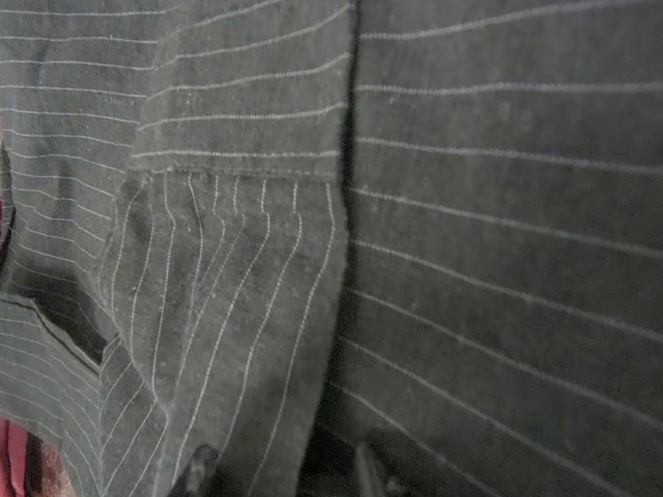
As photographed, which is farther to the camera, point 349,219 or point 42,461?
point 42,461

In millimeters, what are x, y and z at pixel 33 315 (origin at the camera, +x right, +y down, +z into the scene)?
(-162, 34, 185)

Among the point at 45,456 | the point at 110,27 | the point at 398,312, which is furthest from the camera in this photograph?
the point at 45,456

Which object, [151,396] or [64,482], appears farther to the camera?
[64,482]

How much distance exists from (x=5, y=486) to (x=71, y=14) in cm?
30.3

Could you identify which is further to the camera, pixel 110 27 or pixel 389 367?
pixel 110 27

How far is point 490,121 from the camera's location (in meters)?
0.077

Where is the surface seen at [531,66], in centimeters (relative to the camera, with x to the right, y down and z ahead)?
(3.4, -3.0, 7.2)

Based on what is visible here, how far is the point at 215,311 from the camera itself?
0.107 metres

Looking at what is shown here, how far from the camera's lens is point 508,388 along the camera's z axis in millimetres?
76

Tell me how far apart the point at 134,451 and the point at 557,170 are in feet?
0.504

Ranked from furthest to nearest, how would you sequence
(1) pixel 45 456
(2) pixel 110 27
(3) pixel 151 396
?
(1) pixel 45 456 > (2) pixel 110 27 > (3) pixel 151 396

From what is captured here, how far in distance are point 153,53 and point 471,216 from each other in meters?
0.153

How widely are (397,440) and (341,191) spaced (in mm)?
55

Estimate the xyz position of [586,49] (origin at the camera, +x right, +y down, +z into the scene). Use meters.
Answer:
(0.040, -0.030, 0.066)

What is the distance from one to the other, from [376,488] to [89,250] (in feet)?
0.593

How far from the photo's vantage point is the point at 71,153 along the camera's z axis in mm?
188

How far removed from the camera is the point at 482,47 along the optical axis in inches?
3.02

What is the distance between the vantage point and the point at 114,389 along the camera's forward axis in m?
0.149

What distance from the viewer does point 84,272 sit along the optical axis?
7.64 inches

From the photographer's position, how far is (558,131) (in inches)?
2.76

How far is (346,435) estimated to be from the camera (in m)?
0.094
